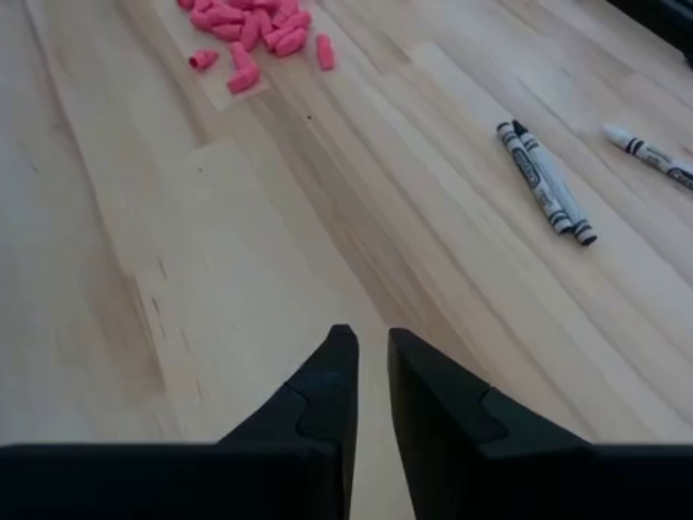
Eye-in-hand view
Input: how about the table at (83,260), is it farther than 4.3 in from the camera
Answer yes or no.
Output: Yes.
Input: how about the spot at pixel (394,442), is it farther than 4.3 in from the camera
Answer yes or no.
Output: Yes.
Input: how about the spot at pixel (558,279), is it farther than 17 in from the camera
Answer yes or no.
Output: No.
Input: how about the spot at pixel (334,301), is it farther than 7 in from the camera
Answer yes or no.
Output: Yes.
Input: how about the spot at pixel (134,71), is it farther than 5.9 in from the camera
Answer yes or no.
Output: Yes.
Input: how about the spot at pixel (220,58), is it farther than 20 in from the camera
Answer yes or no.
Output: No.
